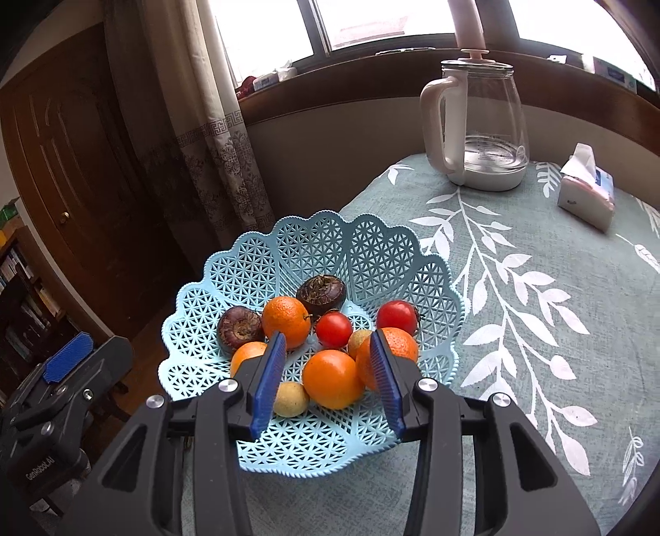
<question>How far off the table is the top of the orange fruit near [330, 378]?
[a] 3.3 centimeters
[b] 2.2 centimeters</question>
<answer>a</answer>
